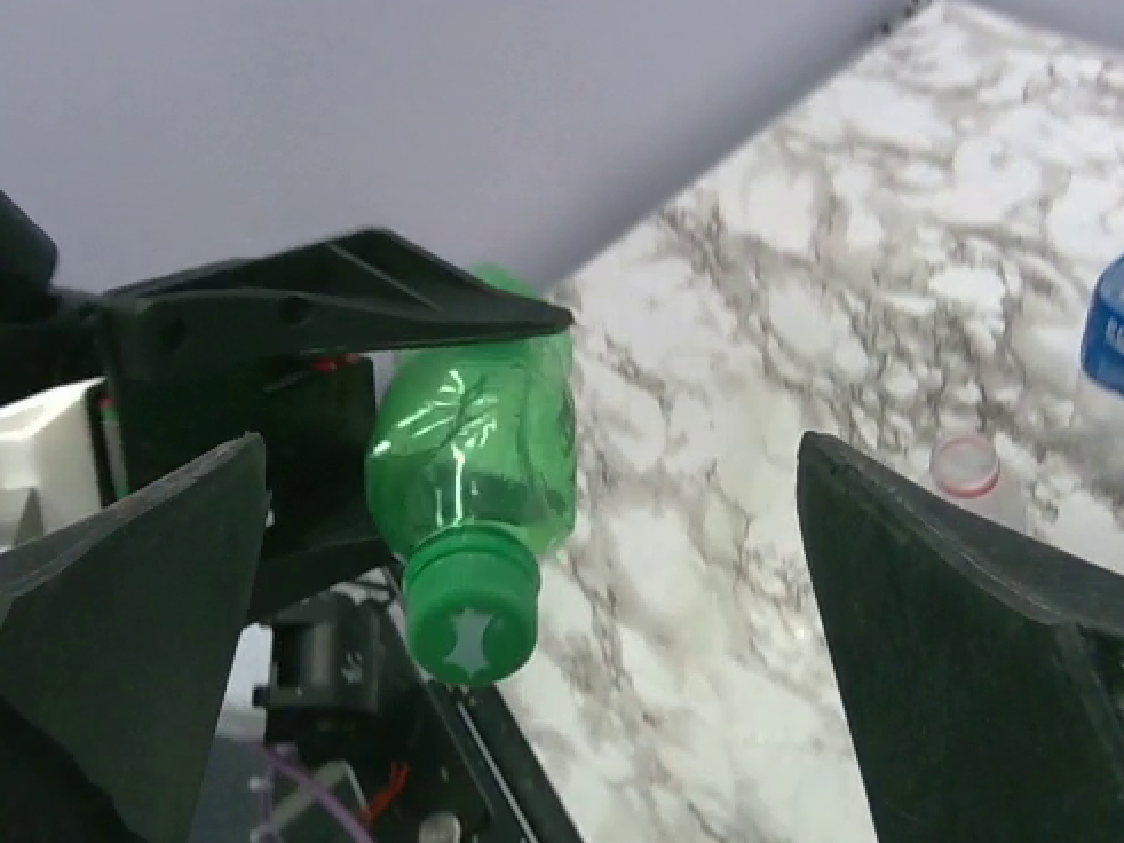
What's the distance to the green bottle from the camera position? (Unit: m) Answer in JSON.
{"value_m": 0.228}
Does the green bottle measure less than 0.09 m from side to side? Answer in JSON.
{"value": true}
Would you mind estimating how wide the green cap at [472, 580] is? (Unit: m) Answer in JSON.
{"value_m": 0.029}
